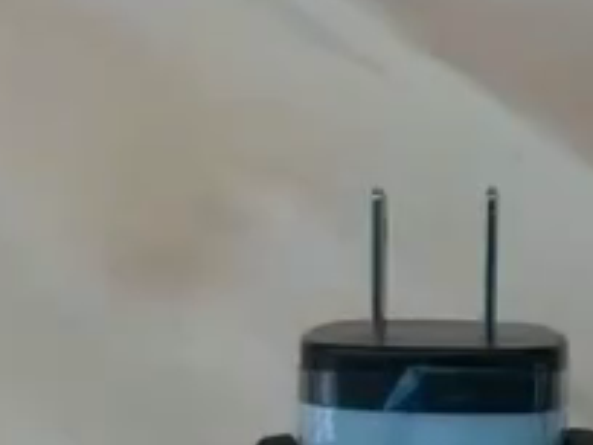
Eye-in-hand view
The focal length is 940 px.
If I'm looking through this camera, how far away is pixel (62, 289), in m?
0.229 m.
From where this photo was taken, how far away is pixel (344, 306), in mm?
211 mm.
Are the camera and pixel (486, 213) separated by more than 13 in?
Nope.
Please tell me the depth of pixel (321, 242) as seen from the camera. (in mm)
215 mm.
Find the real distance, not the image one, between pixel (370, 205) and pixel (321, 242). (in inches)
0.6 in.
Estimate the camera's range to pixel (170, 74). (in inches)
9.2 in.
